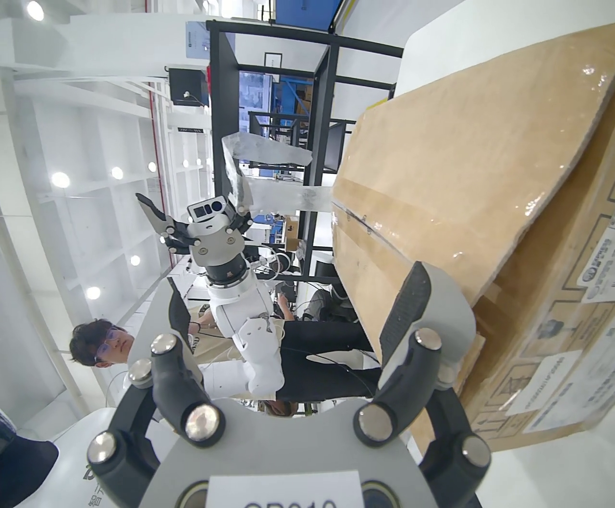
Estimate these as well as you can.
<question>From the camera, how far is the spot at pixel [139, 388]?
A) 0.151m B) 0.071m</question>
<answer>B) 0.071m</answer>
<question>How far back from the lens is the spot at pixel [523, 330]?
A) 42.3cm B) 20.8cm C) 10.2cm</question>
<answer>C) 10.2cm</answer>
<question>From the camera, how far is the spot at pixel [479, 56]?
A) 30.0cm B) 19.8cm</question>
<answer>A) 30.0cm</answer>
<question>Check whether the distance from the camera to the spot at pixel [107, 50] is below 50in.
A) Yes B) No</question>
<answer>B) No</answer>
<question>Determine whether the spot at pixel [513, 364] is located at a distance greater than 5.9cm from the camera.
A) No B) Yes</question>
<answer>B) Yes</answer>
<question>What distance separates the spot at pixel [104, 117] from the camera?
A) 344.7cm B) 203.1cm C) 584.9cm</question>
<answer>A) 344.7cm</answer>
